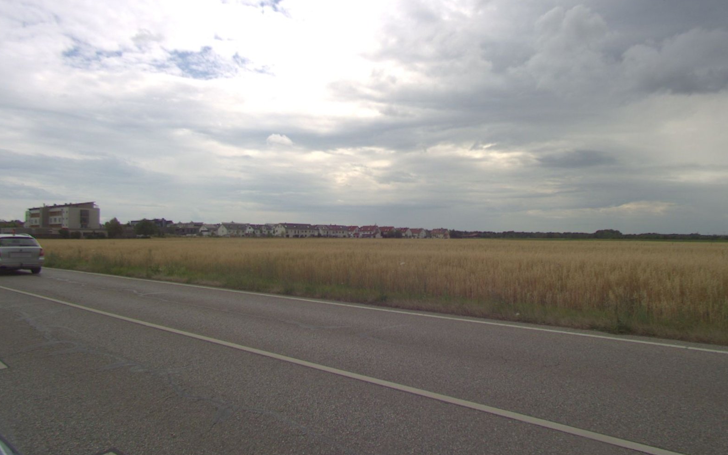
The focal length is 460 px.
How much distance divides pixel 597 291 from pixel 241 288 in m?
8.78

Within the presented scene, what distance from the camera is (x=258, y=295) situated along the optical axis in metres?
11.5

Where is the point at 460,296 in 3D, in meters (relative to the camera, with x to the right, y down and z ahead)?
(2.03, 1.41, 9.72)

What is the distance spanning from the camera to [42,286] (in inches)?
545

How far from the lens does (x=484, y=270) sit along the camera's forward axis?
10597 mm

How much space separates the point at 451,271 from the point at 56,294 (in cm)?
984

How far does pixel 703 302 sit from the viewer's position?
7.58 metres

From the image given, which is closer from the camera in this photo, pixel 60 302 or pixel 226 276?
pixel 60 302

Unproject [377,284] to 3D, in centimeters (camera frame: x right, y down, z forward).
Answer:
(30, 118, 990)

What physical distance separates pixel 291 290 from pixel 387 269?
2450mm

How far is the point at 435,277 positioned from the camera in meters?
10.8

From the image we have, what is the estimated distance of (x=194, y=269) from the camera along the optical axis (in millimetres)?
16681

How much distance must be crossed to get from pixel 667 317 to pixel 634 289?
1327 mm

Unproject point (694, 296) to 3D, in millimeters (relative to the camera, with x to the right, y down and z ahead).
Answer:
(5593, 1132, 7752)

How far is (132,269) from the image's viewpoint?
1848 centimetres

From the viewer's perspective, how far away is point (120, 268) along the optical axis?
18.9 m

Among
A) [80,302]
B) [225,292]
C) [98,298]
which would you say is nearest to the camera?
[80,302]

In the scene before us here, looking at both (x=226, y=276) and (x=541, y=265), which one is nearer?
(x=541, y=265)

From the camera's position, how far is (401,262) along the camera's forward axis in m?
12.3

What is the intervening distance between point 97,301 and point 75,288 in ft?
11.1

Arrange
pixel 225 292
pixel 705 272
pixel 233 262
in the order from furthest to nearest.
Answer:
1. pixel 233 262
2. pixel 225 292
3. pixel 705 272

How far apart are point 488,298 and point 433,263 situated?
225 cm
